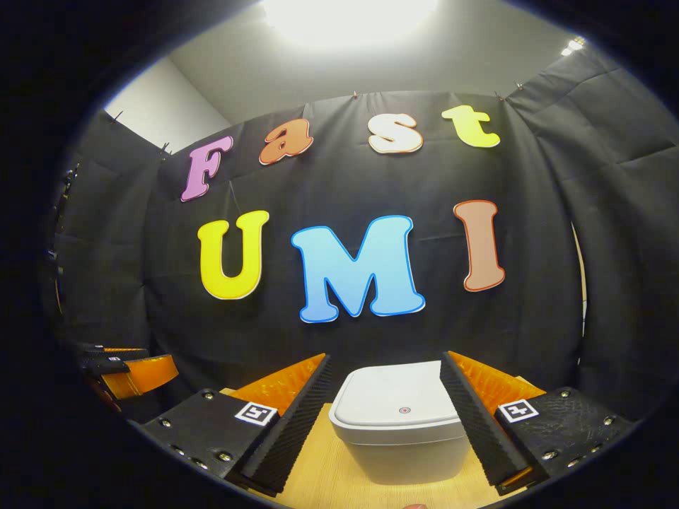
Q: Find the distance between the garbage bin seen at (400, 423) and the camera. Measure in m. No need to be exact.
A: 0.19
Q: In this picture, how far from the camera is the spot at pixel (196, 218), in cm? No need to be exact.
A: 72
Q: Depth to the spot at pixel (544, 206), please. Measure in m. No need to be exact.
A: 0.49
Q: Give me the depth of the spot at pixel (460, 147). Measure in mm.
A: 599
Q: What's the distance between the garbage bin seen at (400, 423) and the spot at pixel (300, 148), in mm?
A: 842
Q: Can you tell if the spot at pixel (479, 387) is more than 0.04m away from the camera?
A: yes
